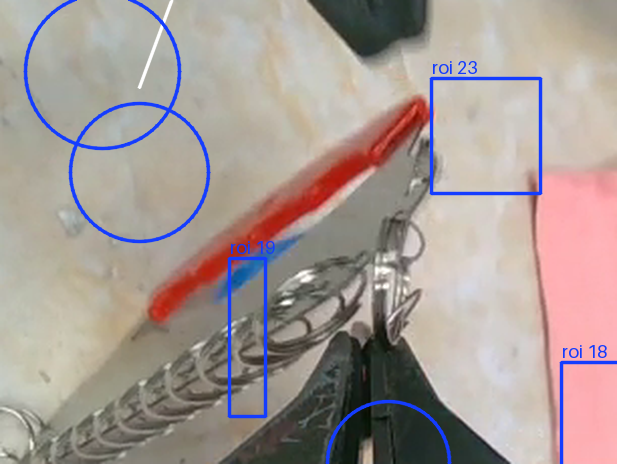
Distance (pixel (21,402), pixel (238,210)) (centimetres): 9.2
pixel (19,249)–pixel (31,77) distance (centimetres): 5.6
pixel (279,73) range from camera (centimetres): 30.0
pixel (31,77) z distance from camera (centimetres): 25.8
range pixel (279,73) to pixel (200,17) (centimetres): 3.4
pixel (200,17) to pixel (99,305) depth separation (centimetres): 4.3
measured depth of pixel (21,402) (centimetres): 23.2
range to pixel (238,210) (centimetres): 27.8
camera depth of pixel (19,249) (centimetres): 24.3
